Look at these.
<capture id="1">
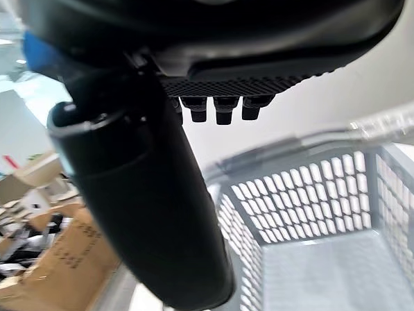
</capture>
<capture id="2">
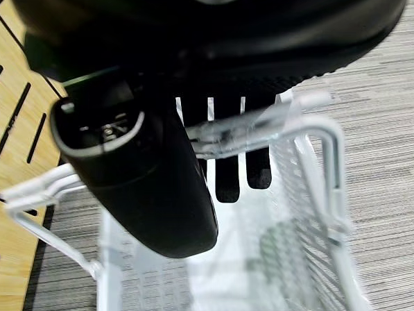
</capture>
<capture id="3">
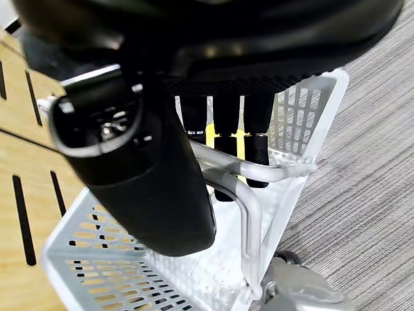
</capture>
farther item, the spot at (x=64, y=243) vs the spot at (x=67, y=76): The spot at (x=64, y=243).
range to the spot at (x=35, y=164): 52.5 cm.
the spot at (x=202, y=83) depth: 6.8 cm.
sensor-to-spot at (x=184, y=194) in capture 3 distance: 7.1 cm.
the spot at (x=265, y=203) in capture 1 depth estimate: 35.6 cm.
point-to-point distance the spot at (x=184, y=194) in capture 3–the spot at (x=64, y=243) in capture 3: 31.0 cm.
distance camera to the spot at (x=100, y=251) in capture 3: 30.4 cm.
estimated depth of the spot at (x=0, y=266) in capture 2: 45.8 cm.
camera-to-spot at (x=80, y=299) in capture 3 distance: 23.6 cm.
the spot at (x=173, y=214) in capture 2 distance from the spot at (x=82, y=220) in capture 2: 76.2 cm.
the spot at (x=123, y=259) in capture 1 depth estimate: 6.5 cm.
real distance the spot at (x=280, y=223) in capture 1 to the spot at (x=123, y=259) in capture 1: 35.9 cm.
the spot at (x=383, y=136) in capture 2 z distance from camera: 75.6 cm.
